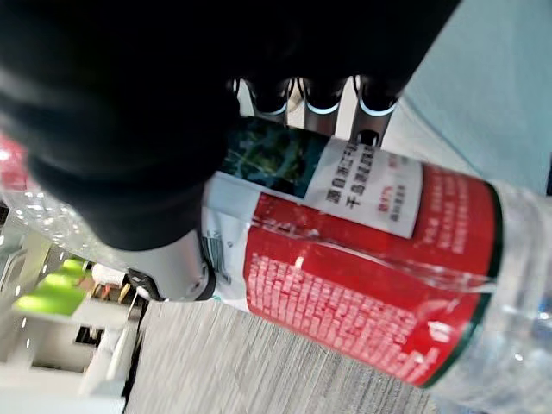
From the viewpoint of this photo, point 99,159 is 5.0 centimetres away.
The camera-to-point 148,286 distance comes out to 9.6 centimetres.
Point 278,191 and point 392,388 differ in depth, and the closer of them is point 278,191.
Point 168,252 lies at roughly 8.5 centimetres from the camera.
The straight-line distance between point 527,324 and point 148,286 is 11.5 centimetres.
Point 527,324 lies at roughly 7.1 centimetres from the camera.
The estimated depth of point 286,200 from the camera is 8.0 centimetres.
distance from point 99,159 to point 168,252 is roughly 4.1 centimetres
